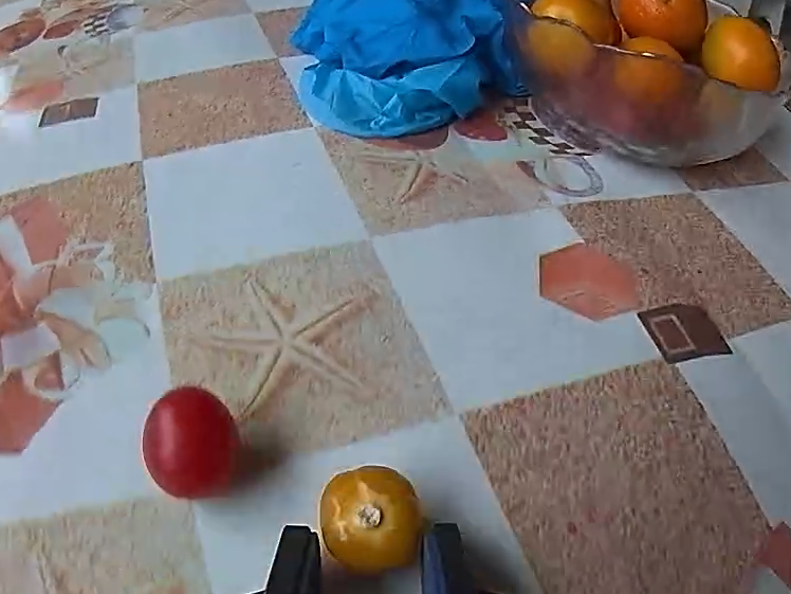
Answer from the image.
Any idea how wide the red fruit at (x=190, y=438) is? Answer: 0.020 meters
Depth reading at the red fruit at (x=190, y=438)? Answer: 0.124 meters
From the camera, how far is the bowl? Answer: 0.189 meters
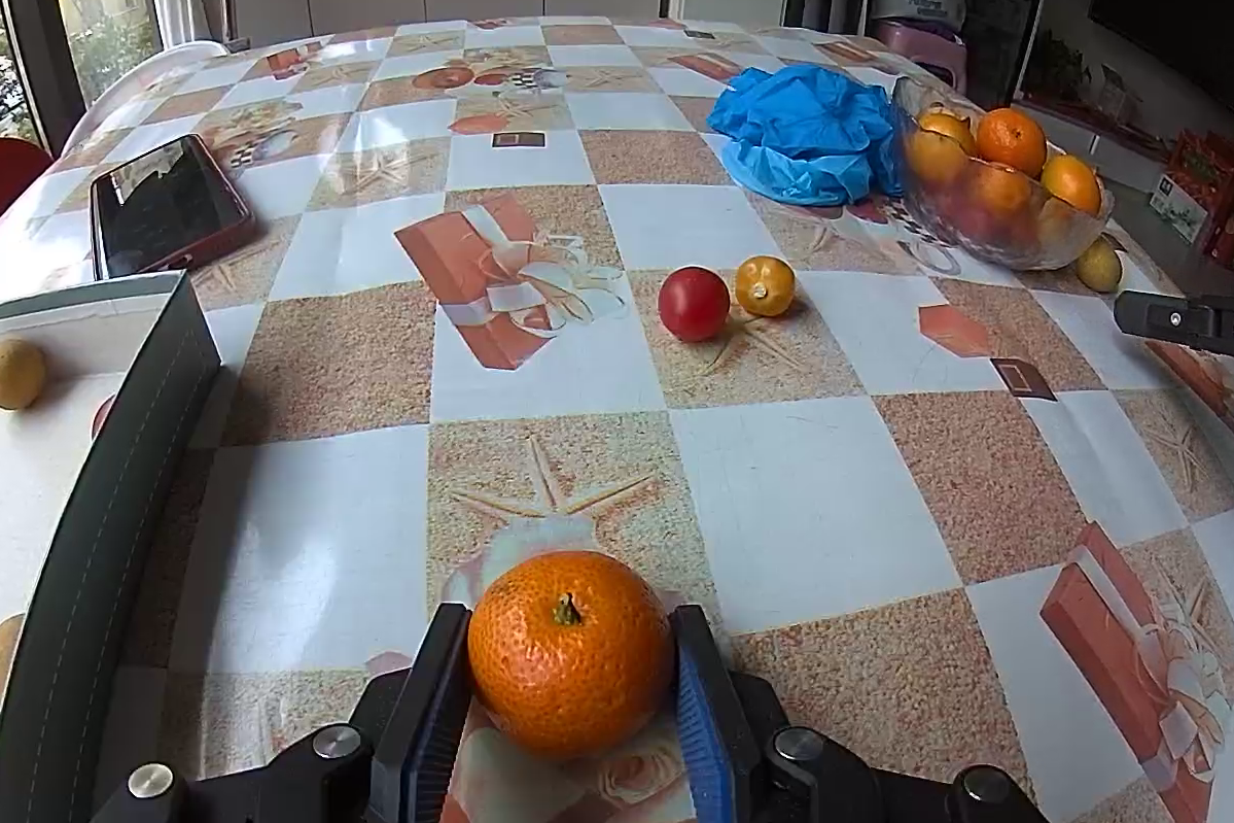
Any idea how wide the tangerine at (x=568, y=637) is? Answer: 0.035 meters
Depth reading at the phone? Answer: 0.235 meters
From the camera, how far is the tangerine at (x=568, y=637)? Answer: 0.101 meters
